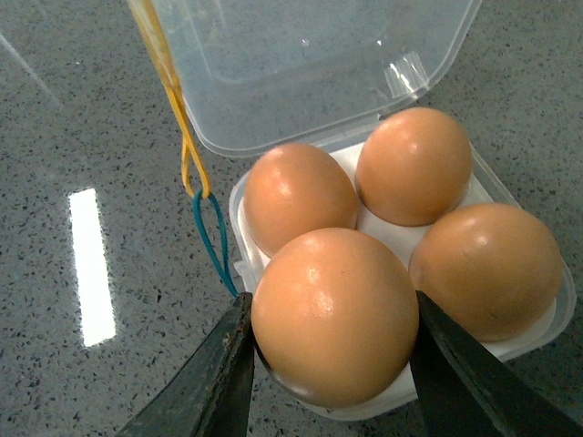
1. how far away is the egg at (x=334, y=314) from the camera in this shot
Reply in plain English.
The camera's distance to the egg at (x=334, y=314) comes out to 3.0 inches.
2. Width across the egg at (x=334, y=314), please. Reply in plain English.
The width across the egg at (x=334, y=314) works out to 1.5 inches.
3. Let me know the depth of the box at (x=552, y=327). Reply in plain English.
The distance from the camera to the box at (x=552, y=327) is 4.3 inches.
